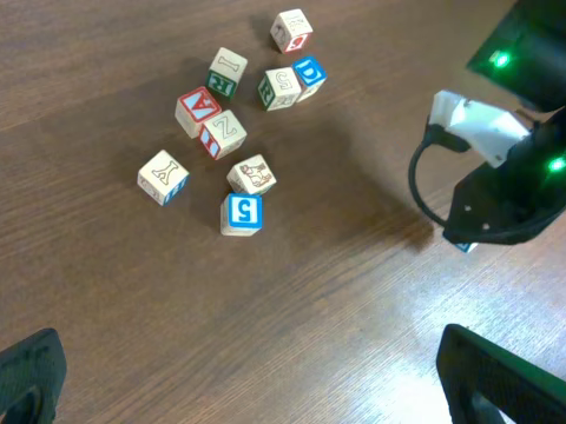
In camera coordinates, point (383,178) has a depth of 0.43 m.
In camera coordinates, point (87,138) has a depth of 0.33 m.
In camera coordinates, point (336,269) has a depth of 0.38 m.
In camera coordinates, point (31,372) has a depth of 0.08 m.
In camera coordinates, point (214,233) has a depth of 0.35 m.
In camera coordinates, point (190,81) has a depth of 0.38 m.
